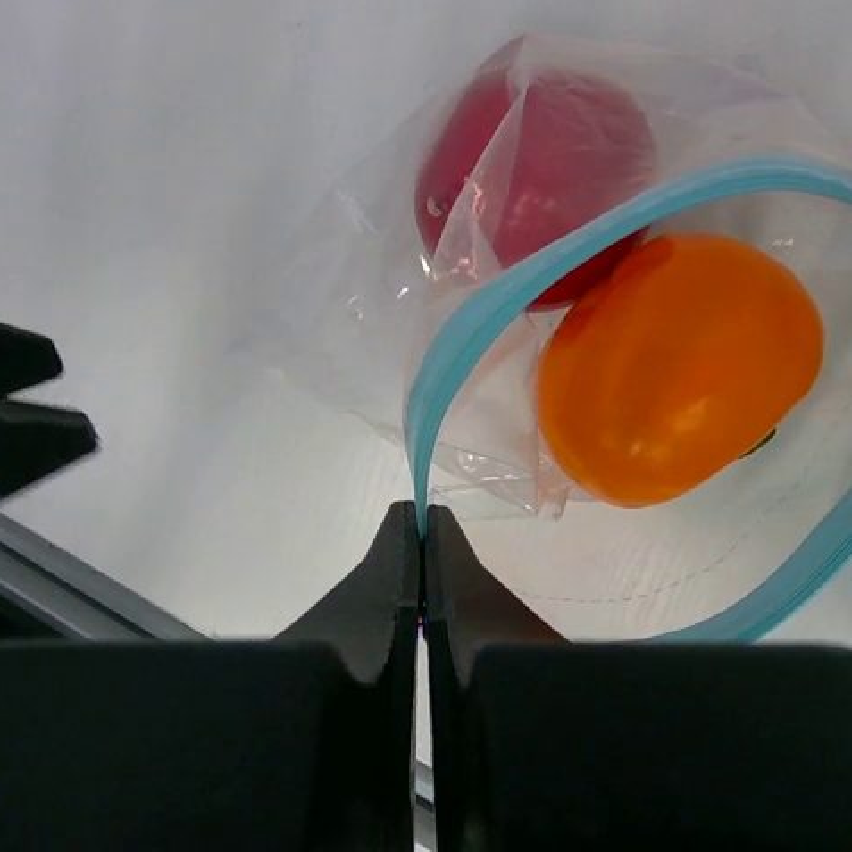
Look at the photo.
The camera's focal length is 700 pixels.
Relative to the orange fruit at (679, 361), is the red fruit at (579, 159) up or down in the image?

up

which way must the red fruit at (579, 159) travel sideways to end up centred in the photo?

left

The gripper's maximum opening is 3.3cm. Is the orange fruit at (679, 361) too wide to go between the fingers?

Yes

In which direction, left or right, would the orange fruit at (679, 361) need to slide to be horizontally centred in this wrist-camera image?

left

